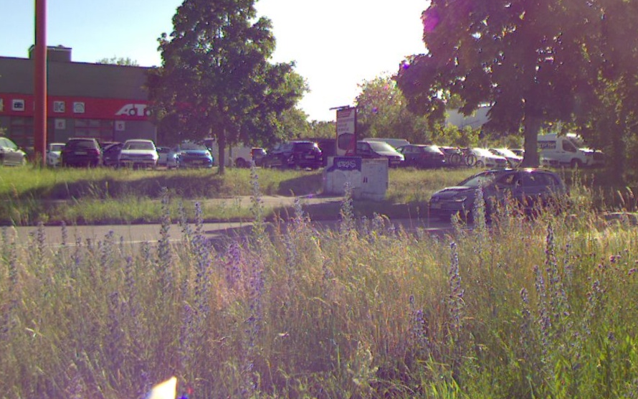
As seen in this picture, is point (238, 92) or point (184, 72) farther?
point (184, 72)

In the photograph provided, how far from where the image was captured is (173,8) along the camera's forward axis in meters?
30.7

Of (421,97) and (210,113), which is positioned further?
(421,97)

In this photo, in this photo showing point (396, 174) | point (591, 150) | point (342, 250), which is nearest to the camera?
point (342, 250)

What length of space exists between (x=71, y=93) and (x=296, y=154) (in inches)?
1045

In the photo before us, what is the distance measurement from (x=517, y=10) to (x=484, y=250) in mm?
28159

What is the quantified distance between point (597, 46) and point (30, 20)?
82.9 feet

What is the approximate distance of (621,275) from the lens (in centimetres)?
509

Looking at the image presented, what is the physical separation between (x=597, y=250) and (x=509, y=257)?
1221 millimetres

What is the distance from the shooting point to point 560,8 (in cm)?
2755

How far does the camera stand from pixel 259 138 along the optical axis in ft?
99.9

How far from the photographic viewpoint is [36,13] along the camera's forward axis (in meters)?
32.2

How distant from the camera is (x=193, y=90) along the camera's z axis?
2866 centimetres

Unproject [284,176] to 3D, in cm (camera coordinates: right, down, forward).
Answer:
(-150, -99, 3050)

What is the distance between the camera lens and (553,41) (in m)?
29.7

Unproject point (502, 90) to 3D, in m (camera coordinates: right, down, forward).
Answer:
(7.78, -4.48, 29.58)

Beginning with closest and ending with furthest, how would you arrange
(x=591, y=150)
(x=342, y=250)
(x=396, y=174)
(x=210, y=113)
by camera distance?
(x=342, y=250) < (x=210, y=113) < (x=396, y=174) < (x=591, y=150)

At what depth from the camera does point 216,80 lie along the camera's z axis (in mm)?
27929

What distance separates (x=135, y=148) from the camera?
3197cm

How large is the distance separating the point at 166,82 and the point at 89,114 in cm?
3745

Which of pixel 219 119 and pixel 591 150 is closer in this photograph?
pixel 219 119

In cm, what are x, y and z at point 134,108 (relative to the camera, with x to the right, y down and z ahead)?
(-1451, -686, 5559)

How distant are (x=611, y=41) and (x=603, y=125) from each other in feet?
32.8
